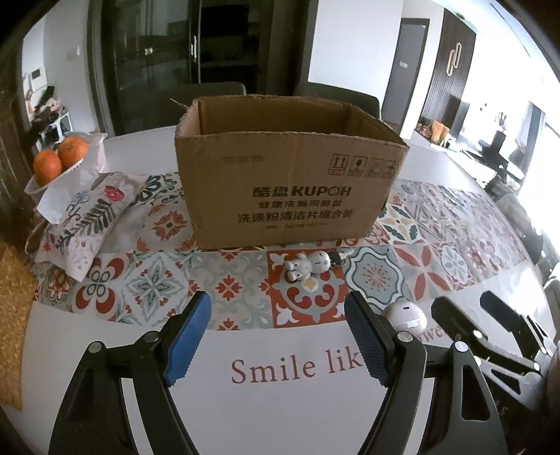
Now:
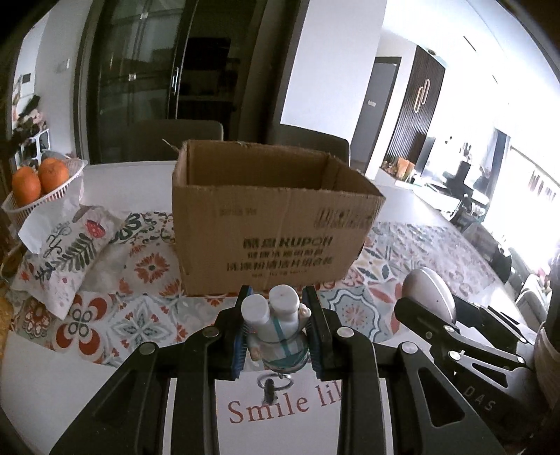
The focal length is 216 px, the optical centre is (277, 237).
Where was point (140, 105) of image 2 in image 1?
[161, 76]
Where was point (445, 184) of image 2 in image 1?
[480, 152]
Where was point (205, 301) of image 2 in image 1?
[219, 255]
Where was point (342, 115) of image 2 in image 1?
[371, 74]
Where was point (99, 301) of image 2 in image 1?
[117, 261]
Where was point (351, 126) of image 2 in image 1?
[383, 85]
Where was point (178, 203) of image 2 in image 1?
[181, 155]
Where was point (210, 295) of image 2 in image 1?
[224, 249]
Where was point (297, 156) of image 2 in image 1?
[315, 106]
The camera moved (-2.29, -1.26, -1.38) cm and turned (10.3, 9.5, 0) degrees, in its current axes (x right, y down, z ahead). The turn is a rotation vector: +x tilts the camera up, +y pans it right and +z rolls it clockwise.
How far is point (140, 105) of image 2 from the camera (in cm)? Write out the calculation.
Match in image 1: (161, 76)
Lens distortion: too large to triangulate
Depth ≈ 106.8 cm
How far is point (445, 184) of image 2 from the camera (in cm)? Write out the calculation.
Match in image 1: (480, 152)
Lens distortion: too large to triangulate
Depth ≈ 288.5 cm
